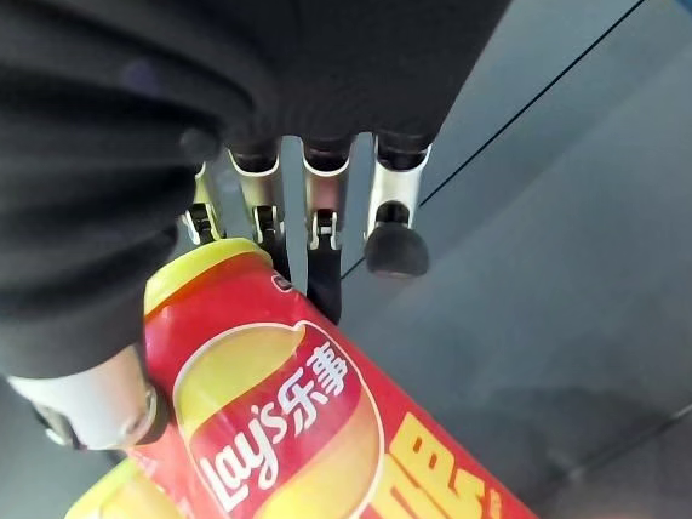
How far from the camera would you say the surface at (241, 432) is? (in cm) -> 8.9 cm.
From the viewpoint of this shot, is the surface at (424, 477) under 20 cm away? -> Yes.
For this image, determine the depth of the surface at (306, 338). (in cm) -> 10.4 cm.
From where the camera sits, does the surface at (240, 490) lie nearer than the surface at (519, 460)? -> Yes.
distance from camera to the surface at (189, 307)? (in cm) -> 10.3 cm.
